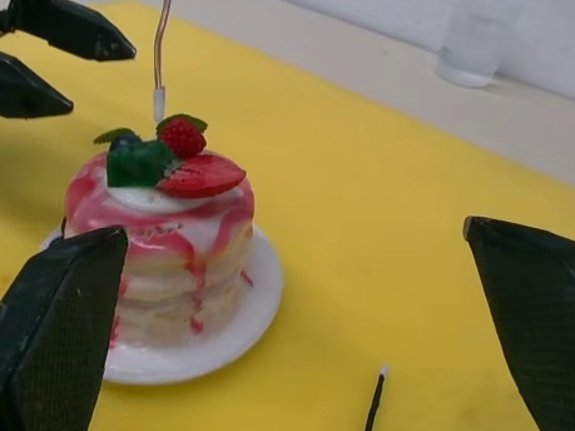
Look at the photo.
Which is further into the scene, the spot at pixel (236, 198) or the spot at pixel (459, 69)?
the spot at pixel (459, 69)
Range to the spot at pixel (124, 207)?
~182 mm
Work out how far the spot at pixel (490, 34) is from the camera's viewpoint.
~538 mm
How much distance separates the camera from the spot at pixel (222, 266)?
~195 mm
